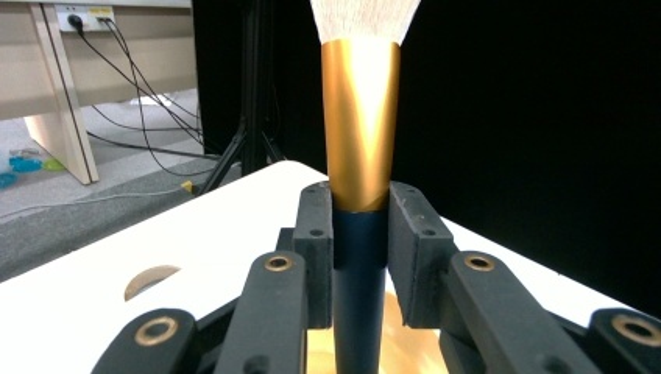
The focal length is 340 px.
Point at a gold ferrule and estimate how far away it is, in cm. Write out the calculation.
Location: (359, 59)
Edge pixels: (360, 40), (366, 211)
Size in pixels = √((366 − 360)² + (211 − 40)²) = 171 px
Real size ≈ 4.2 cm
Distance = focal length × real size / size in pixels = 340 × 4.2 / 171 = 8.4 cm
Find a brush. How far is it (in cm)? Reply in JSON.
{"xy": [360, 25], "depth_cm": 7.9}
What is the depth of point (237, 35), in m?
1.166
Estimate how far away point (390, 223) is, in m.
0.093
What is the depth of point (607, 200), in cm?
65.2
